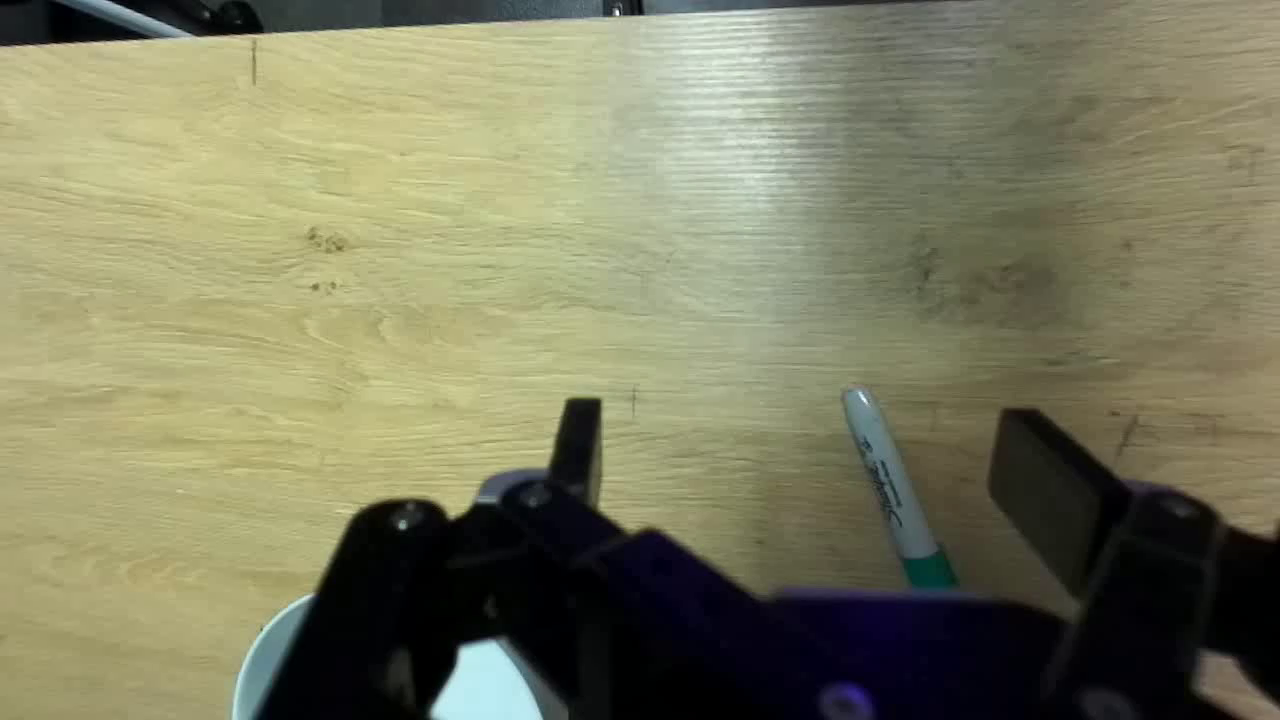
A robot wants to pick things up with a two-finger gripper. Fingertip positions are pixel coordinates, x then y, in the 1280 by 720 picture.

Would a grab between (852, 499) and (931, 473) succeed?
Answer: Yes

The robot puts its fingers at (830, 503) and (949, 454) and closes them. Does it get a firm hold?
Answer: Yes

